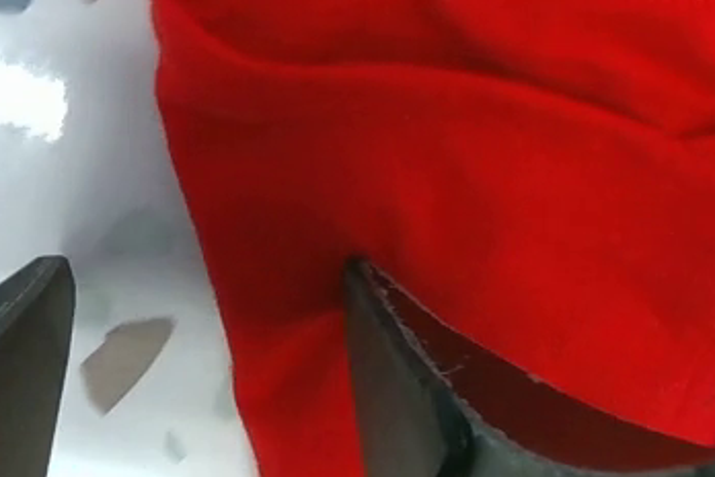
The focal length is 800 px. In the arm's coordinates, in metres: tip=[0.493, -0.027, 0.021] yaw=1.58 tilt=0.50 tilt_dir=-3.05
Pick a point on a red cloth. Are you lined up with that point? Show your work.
Red cloth: pixel (553, 62)
Where the gripper would land: (205, 271)
Offset right in the image ≈ 0.059 m
Offset up in the image ≈ 0.040 m
Image right, in the arm's axes = (cos(yaw), sin(yaw)) = (cos(1.58), sin(1.58)) = (-0.009, 1.000)
Image up, in the arm's axes = (-sin(yaw), cos(yaw)) = (-1.000, -0.009)
Move = offset right · image right + offset up · image up = 0.059 · (-0.009, 1.000) + 0.040 · (-1.000, -0.009) = (-0.041, 0.059) m
New position = tip + move = (0.493, -0.027) + (-0.041, 0.059) = (0.452, 0.032) m
Distance to move = √((-0.041)² + 0.059²) = 0.072 m
Lined up (within 0.02 m)? 0.072 ≥ 0.02, so no
